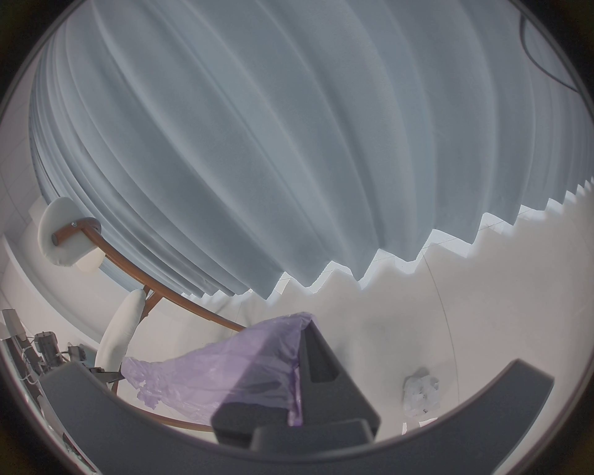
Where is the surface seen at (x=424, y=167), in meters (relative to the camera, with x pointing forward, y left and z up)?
(0.236, -0.243, 0.134)

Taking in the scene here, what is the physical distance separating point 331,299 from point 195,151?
557 mm

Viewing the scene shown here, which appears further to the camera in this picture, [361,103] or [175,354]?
[175,354]

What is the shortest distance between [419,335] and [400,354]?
0.07 m

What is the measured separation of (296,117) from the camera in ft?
0.71

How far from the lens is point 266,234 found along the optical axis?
418 mm

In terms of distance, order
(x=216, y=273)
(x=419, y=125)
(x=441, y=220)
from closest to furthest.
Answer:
1. (x=419, y=125)
2. (x=441, y=220)
3. (x=216, y=273)

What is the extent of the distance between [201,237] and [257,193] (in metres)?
0.23

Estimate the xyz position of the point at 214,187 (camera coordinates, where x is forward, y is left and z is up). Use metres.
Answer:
(0.320, 0.179, 0.111)

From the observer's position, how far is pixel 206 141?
27.6cm

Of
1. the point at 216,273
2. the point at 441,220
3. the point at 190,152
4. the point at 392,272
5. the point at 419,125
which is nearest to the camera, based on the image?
the point at 419,125

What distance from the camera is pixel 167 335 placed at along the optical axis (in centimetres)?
85.5

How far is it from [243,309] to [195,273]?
0.29m

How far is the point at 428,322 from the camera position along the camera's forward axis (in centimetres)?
30.7

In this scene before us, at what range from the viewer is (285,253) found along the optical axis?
471 mm

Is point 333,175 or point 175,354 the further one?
point 175,354

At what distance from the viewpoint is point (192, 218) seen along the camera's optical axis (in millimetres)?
412

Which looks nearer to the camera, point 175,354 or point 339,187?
point 339,187

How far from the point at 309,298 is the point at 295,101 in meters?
0.56

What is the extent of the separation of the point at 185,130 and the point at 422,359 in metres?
0.73

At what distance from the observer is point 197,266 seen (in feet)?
2.01

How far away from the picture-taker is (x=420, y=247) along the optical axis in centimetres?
37.0

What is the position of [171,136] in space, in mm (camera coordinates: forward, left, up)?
(237, 250, 204)
